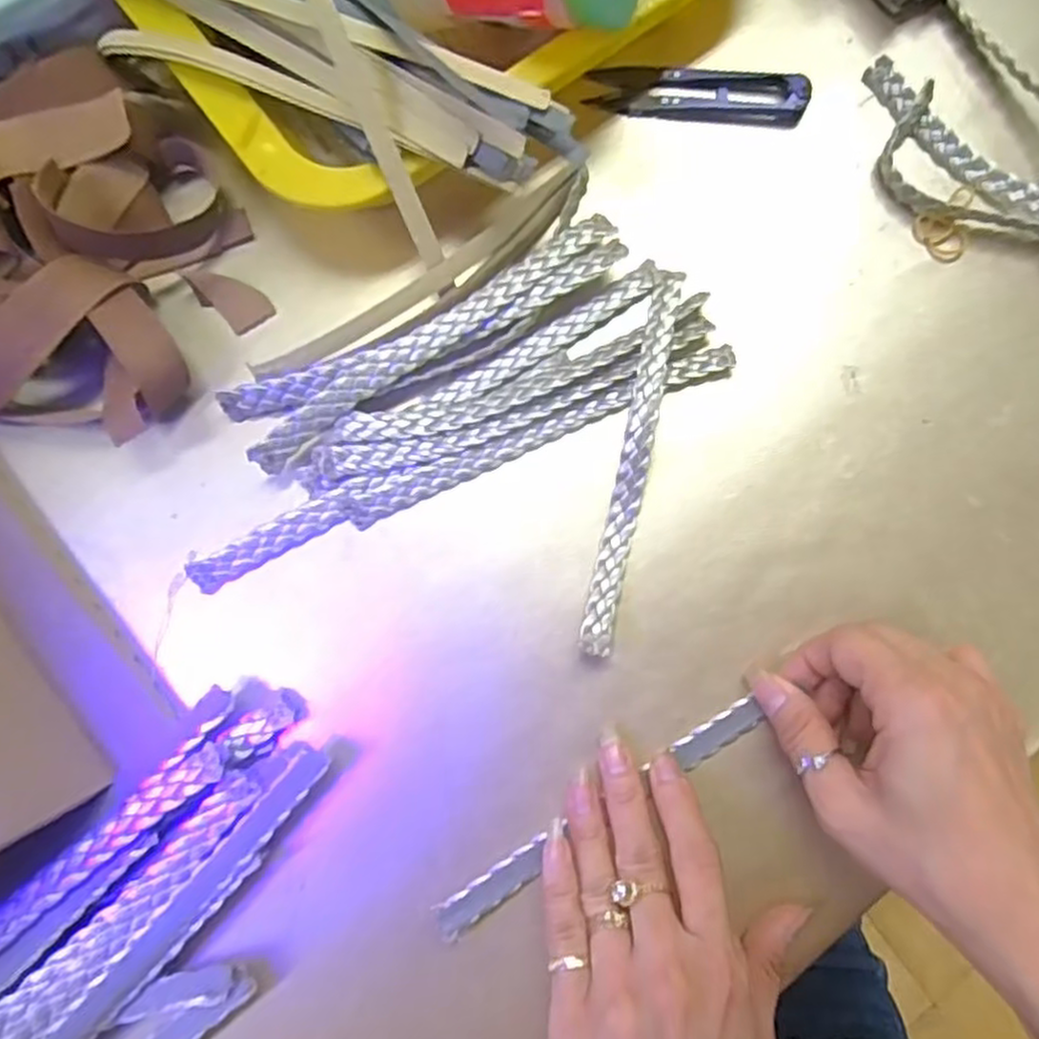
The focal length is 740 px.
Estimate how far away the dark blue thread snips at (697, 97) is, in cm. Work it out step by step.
Edge pixels: (586, 80), (811, 93)
Physical size: about 10.2 cm
Apparent size = sqrt((811 - 586)^2 + (93 - 80)^2) = 225 px
Distance from the camera = focal length * physical size / apparent size = 740 * 10.2 / 225 = 33.5 cm
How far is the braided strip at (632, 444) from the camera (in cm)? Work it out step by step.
Edge pixels: (673, 272), (591, 659)
Physical size: about 16.4 cm
Apparent size = sqrt((673 - 591)^2 + (659 - 272)^2) = 396 px
Distance from the camera = focal length * physical size / apparent size = 740 * 16.4 / 396 = 30.6 cm
